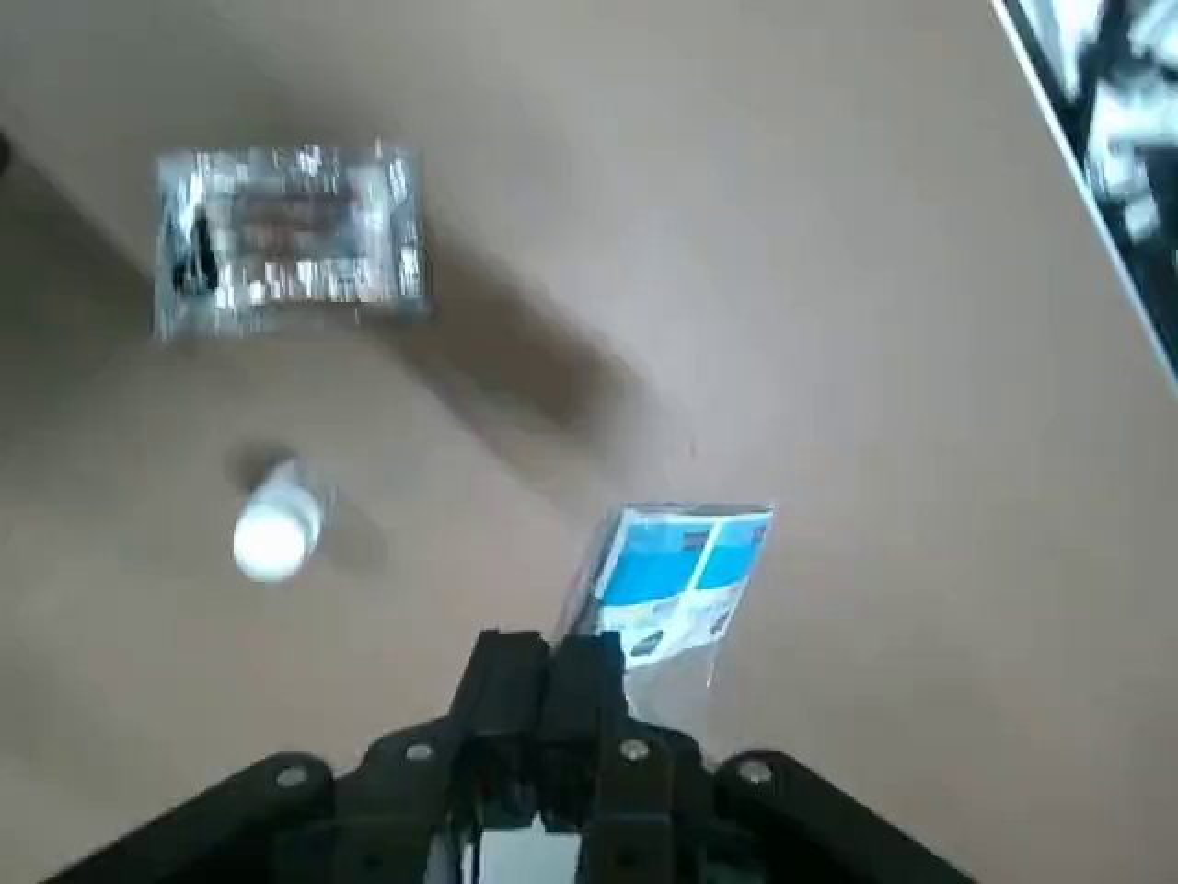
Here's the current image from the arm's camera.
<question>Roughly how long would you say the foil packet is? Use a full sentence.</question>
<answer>The longest visible dimension of the foil packet is 111 mm.</answer>
